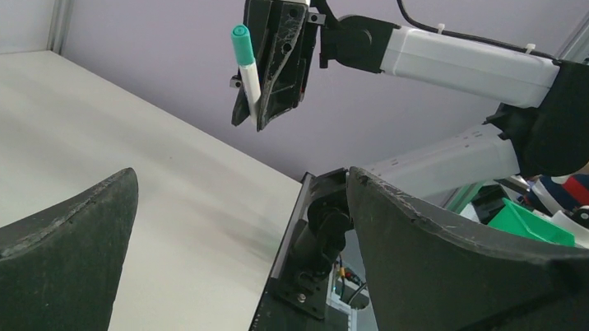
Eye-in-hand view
Does the direction the gripper faces take it within 0.021 metres of the teal pen cap? True or false?
True.
Compute the distance along the gripper's forward axis from the finger tips to the teal pen cap. Report lengths in m. Answer in a sentence.
The teal pen cap lies ahead of the gripper tips, along the gripper axis, by 0.117 metres.
